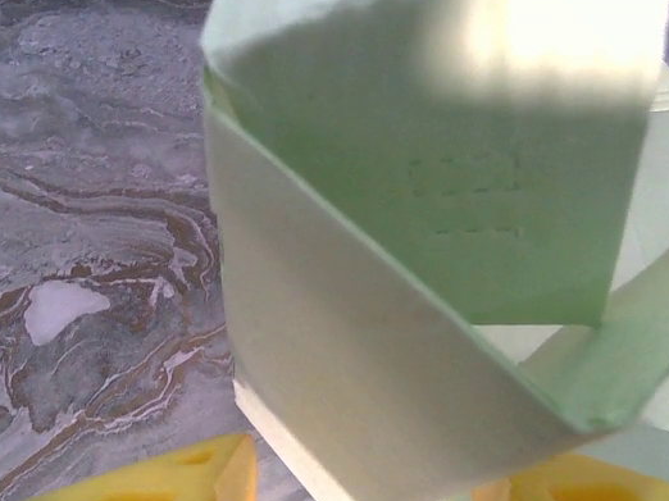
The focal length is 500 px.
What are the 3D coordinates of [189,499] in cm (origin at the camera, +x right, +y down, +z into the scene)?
(-1.9, 3.3, 6.6)

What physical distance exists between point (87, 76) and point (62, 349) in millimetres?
109

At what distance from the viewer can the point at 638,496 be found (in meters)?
0.063

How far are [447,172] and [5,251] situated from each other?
0.143m

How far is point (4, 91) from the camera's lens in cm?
18.3

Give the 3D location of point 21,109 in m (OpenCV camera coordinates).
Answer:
(-0.109, -0.049, 0.180)

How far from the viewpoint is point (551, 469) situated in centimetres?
7.1

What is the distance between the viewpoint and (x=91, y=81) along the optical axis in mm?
192

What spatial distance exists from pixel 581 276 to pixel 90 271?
136 millimetres

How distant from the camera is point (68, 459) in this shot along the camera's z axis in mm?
124

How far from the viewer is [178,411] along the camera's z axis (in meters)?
0.133

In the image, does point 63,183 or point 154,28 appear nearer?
point 63,183

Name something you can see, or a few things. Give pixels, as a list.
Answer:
- paper box [424, 219]

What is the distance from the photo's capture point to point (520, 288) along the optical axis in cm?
6.9

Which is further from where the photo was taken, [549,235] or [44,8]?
[44,8]

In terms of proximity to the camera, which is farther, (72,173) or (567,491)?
(72,173)

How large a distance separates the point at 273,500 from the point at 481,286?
0.289 feet

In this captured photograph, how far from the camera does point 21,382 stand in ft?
0.432
